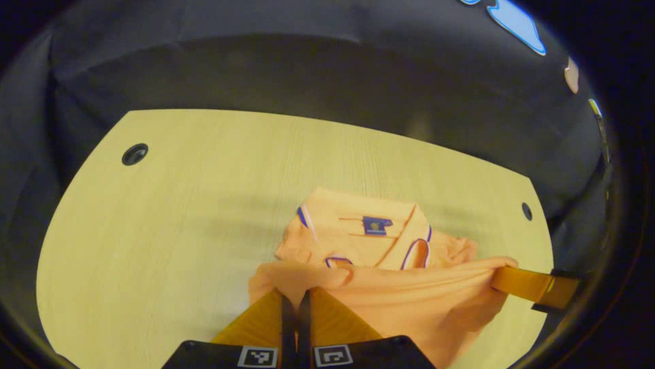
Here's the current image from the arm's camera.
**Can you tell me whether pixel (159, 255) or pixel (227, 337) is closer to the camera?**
Pixel (227, 337)

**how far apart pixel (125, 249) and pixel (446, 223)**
0.508 m

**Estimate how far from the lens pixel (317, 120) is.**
0.431 m

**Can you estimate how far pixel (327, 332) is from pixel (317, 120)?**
0.419 m

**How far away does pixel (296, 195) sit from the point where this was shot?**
0.314 m

